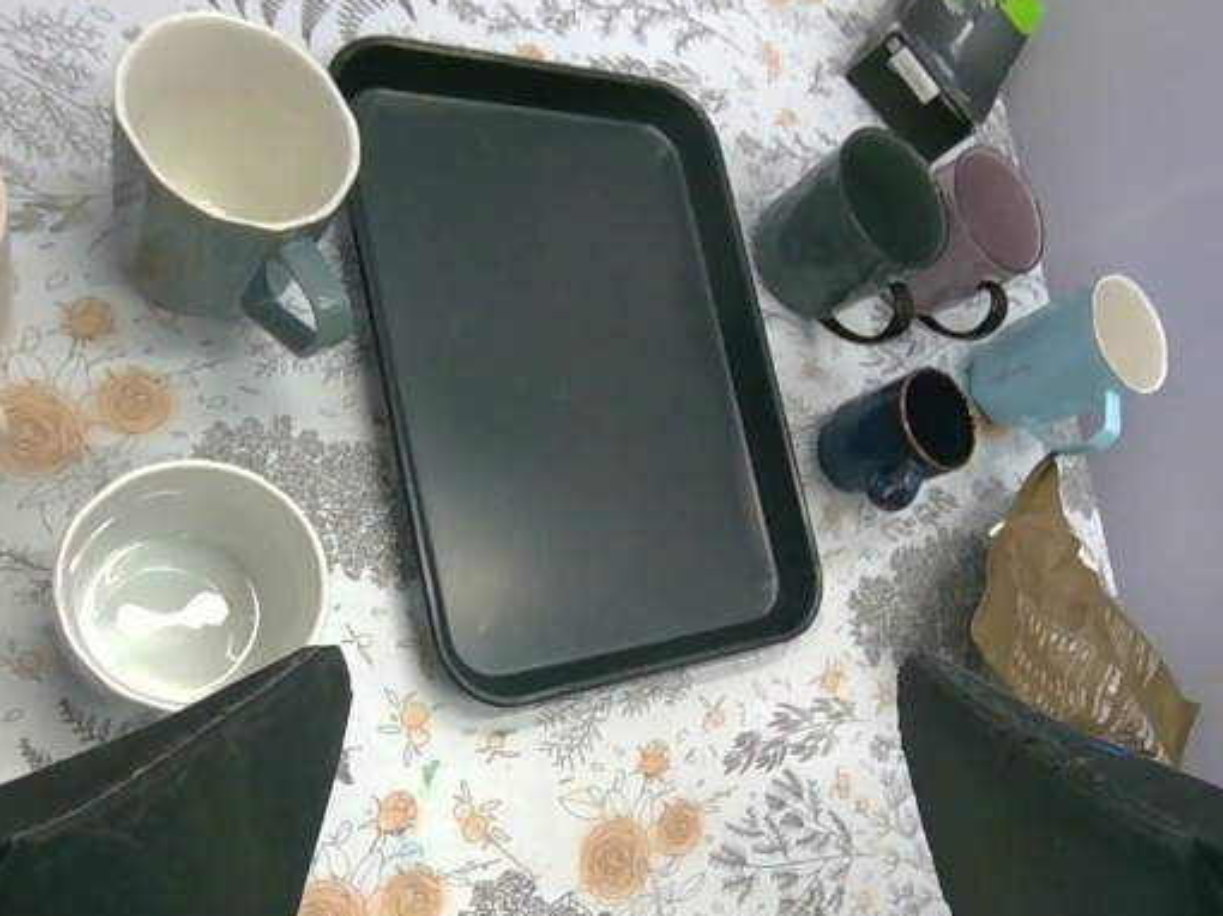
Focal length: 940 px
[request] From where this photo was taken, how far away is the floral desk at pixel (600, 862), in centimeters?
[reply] 47.2 cm
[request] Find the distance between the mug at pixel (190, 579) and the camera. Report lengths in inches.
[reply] 15.6 in
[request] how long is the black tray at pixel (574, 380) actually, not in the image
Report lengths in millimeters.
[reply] 342 mm
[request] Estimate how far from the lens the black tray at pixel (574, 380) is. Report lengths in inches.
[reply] 20.3 in
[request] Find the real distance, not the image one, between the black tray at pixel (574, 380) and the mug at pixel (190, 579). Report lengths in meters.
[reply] 0.223 m
